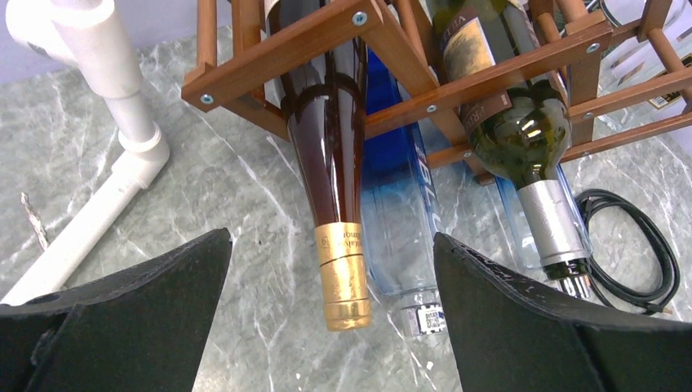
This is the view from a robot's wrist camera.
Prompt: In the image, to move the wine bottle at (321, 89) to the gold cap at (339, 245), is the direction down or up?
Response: Down.

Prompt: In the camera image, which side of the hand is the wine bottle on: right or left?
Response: Left.

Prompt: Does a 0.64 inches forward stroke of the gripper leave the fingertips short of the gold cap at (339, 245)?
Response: Yes.

